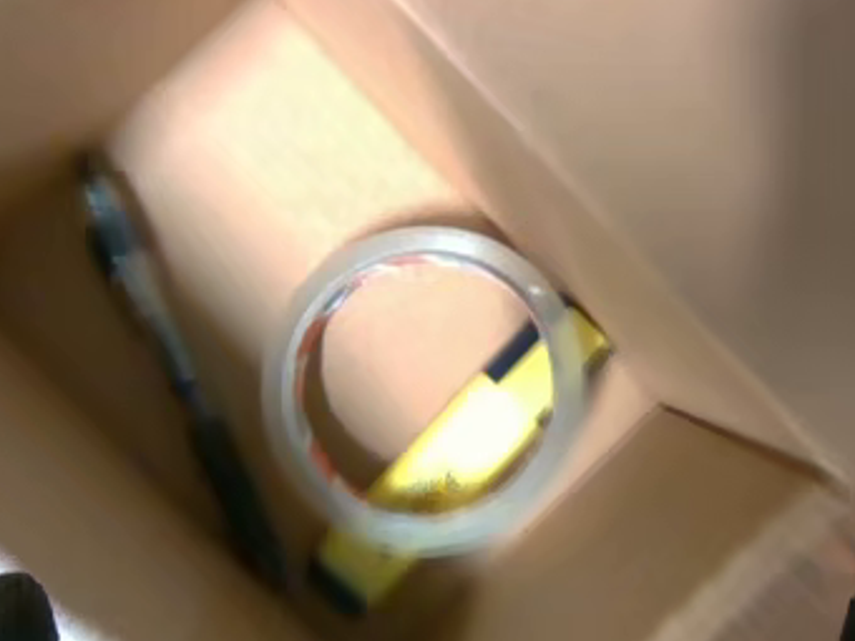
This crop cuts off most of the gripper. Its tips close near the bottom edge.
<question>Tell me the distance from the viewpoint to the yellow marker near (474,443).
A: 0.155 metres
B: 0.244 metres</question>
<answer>B</answer>
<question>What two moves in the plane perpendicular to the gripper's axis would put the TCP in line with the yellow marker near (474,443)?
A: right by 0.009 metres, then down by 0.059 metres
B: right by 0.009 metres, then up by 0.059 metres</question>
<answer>A</answer>
